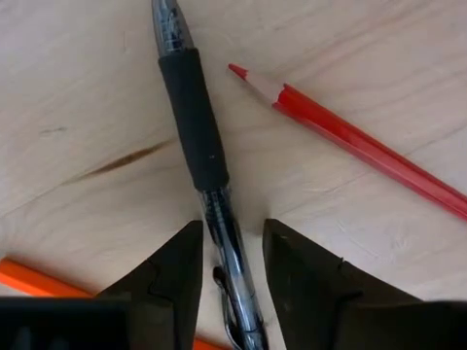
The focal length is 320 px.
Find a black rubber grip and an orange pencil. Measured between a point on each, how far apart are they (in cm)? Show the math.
Black rubber grip: pixel (179, 64), depth ≈ 8.0 cm
Orange pencil: pixel (25, 280), depth ≈ 10.5 cm
Offset in the image plane ≈ 8.2 cm
Depth offset = 10.5 − 8.0 = 2.5 cm
Straight-line distance = √(offset in the image plane² + depth offset²) = √(8.2² + 2.5²) = 8.6 cm
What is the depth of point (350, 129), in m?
0.096
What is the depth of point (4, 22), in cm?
8.0
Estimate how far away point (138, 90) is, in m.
0.089
